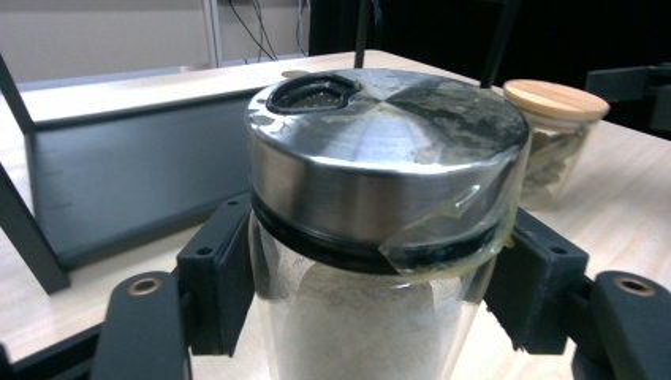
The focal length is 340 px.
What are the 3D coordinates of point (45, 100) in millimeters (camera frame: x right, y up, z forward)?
(-359, 111, 421)

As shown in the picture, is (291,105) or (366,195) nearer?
(366,195)

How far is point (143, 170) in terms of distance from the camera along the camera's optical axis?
0.281 meters

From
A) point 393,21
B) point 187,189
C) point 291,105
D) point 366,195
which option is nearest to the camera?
point 366,195

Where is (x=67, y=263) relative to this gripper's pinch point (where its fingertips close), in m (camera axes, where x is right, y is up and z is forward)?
(-0.161, -0.034, 0.078)

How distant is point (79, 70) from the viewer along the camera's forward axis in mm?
1558

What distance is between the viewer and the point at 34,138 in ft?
1.025

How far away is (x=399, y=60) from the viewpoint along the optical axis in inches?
27.72

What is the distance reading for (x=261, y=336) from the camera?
17.6cm

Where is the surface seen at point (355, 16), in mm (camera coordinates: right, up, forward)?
(65, 569, 1120)

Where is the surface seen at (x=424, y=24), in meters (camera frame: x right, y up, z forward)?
(0.266, 0.493, 1.016)

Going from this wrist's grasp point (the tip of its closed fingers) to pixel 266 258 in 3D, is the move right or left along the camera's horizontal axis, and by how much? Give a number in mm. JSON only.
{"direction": "left", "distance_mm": 25}

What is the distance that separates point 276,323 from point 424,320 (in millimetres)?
37

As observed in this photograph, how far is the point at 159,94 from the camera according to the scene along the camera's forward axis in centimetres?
46.3

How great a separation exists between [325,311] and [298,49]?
96.47 inches

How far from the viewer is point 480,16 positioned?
85.9 cm

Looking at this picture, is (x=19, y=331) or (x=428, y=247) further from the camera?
(x=19, y=331)

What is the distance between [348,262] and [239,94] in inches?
16.26

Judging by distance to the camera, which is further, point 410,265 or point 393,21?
point 393,21

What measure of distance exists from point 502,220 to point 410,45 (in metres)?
1.143

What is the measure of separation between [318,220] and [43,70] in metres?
1.965

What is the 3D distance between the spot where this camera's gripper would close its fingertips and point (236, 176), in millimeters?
196

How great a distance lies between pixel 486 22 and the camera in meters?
0.850

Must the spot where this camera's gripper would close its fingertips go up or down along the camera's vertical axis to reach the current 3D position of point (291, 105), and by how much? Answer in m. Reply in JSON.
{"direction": "up", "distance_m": 0.027}

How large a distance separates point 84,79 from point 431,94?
2.033 meters

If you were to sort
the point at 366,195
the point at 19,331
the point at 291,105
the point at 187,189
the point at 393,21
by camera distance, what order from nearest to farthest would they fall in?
1. the point at 366,195
2. the point at 291,105
3. the point at 19,331
4. the point at 187,189
5. the point at 393,21

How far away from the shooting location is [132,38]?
1646mm
